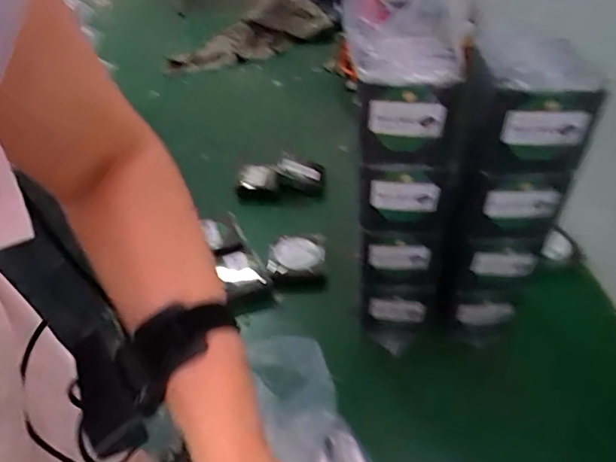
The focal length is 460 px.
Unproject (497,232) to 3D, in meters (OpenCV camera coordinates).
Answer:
(0.435, 0.004, 1.066)

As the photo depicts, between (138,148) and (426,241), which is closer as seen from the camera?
(138,148)

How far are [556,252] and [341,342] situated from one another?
2.366ft

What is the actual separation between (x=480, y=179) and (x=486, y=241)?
0.17 meters

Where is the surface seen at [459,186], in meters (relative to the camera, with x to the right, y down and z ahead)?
(0.332, -0.098, 1.014)

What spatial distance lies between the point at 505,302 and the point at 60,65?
1.19 m

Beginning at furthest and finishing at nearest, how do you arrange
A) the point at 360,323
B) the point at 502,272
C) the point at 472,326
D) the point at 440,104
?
the point at 360,323 → the point at 472,326 → the point at 502,272 → the point at 440,104

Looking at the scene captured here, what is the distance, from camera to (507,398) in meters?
1.07

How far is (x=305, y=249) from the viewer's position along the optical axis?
163.2 cm

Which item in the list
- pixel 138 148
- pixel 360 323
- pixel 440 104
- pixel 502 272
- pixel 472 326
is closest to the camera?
pixel 138 148

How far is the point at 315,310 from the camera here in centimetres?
151.7

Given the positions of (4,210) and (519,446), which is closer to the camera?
(4,210)

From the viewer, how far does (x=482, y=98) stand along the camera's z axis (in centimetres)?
85.9

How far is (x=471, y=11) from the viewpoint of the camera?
178.8 cm

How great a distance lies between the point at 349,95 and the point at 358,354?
1.89m

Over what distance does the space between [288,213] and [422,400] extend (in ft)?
3.54

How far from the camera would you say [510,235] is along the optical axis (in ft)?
3.49

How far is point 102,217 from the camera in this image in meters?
0.30

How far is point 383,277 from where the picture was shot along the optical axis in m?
1.25

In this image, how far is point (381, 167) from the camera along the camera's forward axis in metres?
1.05

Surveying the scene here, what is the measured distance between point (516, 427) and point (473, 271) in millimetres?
361

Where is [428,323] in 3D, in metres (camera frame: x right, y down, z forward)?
(0.341, 0.264, 1.318)

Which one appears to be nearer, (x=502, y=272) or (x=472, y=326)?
(x=502, y=272)
